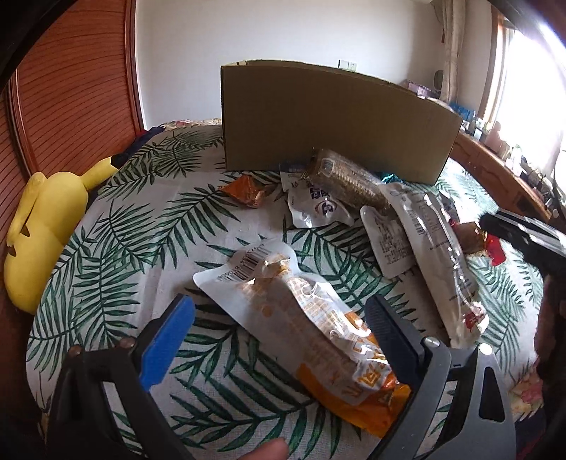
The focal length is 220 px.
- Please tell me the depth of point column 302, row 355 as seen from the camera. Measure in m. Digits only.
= 0.105
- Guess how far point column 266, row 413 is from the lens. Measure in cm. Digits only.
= 8.7
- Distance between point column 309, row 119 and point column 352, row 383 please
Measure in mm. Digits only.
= 221
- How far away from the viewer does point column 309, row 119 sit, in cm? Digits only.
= 19.7
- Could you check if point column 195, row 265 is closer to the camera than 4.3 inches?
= No
